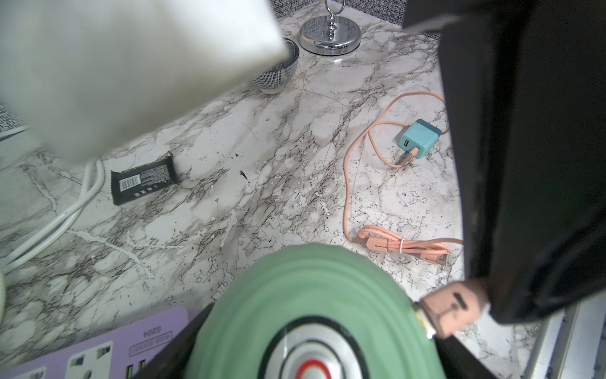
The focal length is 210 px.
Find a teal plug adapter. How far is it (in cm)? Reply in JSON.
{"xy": [418, 139], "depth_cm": 29.6}
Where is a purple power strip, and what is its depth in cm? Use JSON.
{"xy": [82, 354], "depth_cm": 17.0}
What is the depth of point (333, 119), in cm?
35.2
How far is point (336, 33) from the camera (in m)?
0.469
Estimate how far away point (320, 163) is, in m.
0.306
